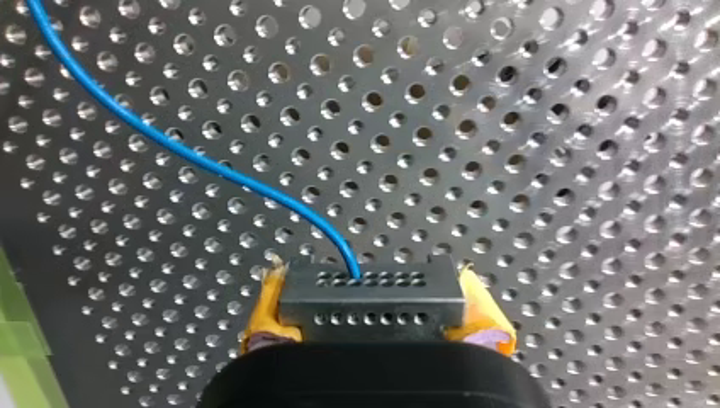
[request] Estimate the real-world distance between the grey connector block seen at 374,317 and point 491,67.
[1] 12 in [2] 22 in [3] 6 in [4] 44 in
[reply] [3] 6 in
[request] Tell me how far it is between point 635,281 and point 34,102.
[1] 12 in [2] 24 in
[reply] [1] 12 in
[request] Is point 56,391 nearer the camera than the grey connector block seen at 374,317, or is it the reverse?
[1] the grey connector block seen at 374,317 [2] point 56,391
[reply] [1] the grey connector block seen at 374,317
[request] Depth estimate for point 683,233, please.
[1] 10 in [2] 4 in
[reply] [1] 10 in
[request] Looking at this photo, what's the depth of point 34,102?
[1] 10 in [2] 5 in
[reply] [1] 10 in
[request] depth from camera for point 491,67
[1] 51 in [2] 16 in [3] 28 in [4] 9 in
[reply] [4] 9 in
[request] Depth of point 517,306 from the viewer?
[1] 25 in [2] 7 in [3] 16 in [4] 11 in
[reply] [4] 11 in
[request] distance from camera to point 85,264?
[1] 6 in [2] 12 in
[reply] [2] 12 in
